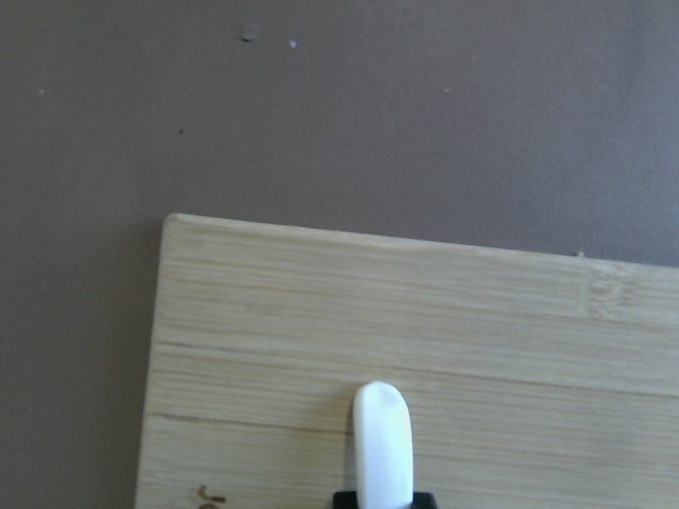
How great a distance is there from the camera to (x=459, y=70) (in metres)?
0.173

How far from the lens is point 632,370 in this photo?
159 millimetres

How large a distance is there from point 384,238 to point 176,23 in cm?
10.3

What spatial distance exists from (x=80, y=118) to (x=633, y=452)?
0.217m

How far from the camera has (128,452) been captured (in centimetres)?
17.1

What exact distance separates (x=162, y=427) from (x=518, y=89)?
165mm

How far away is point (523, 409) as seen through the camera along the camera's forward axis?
0.519ft

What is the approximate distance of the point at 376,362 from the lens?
0.513 ft

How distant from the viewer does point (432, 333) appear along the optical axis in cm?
15.7

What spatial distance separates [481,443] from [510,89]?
121mm

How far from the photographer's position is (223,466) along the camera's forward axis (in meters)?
0.156

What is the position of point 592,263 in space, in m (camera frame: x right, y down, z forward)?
(0.082, 0.003, 0.159)

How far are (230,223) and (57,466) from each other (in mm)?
107

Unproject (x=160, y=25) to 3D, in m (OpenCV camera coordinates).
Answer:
(-0.062, -0.079, 0.169)

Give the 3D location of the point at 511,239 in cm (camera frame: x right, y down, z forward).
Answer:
(6.1, -0.5, 17.4)

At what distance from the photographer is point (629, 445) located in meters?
0.159

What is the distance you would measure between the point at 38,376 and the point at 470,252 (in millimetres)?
154

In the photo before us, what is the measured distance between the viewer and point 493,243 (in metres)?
0.174
